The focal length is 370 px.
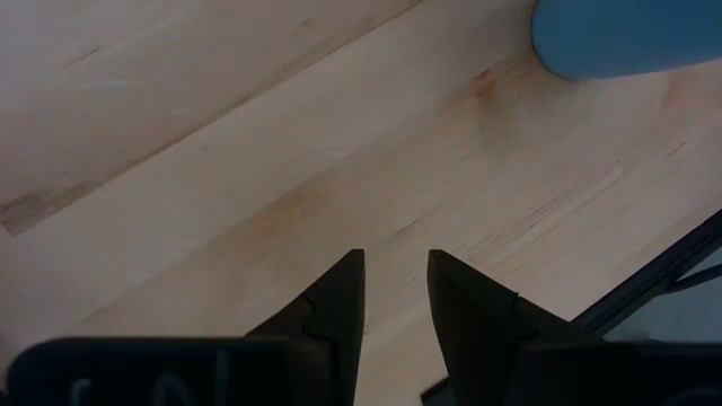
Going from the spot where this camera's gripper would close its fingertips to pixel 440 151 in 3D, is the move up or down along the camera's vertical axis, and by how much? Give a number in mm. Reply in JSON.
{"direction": "up", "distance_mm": 48}

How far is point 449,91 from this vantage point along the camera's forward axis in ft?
0.620

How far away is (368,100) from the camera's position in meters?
0.182

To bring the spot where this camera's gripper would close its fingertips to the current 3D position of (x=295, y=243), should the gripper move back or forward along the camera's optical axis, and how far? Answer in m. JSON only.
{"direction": "forward", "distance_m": 0.072}

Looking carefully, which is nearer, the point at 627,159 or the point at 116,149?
the point at 116,149

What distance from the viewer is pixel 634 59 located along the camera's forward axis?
146 mm

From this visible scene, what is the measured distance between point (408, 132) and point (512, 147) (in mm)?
59

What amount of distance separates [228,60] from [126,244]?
0.098 metres

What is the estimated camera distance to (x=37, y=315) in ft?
0.538

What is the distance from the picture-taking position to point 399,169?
0.616 feet

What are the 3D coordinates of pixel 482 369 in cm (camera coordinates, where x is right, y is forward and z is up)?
(2.3, 6.9, -3.1)

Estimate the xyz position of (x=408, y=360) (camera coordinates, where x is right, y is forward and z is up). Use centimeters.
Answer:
(2.4, 19.7, -8.3)

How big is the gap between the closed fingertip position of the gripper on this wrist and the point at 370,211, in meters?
0.079

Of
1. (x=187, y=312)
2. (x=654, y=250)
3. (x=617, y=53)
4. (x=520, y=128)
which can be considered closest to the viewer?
(x=617, y=53)

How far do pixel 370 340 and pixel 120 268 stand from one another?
126 millimetres

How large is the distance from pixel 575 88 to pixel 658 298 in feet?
0.447

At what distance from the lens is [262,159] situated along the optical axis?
0.176 m

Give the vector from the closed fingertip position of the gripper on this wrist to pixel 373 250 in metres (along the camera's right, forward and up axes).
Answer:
(-0.005, 0.079, -0.004)

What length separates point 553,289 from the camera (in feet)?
0.683

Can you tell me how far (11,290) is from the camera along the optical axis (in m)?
0.161

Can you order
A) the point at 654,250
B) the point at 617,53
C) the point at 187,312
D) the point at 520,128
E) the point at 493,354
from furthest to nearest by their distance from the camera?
the point at 654,250 → the point at 520,128 → the point at 187,312 → the point at 617,53 → the point at 493,354

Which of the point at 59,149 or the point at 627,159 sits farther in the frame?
the point at 627,159

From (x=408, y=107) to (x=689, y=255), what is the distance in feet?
0.644

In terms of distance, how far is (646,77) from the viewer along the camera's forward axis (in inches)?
8.21

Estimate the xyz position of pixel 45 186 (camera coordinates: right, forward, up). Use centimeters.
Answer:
(-14.2, 16.1, 0.9)

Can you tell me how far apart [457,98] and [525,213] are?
73 mm
